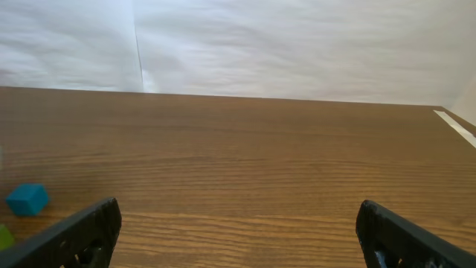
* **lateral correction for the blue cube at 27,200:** left
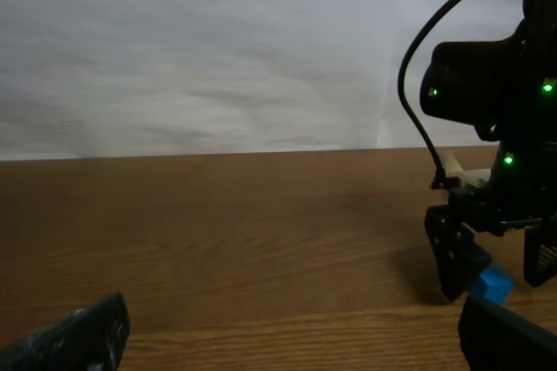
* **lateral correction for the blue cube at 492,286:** right
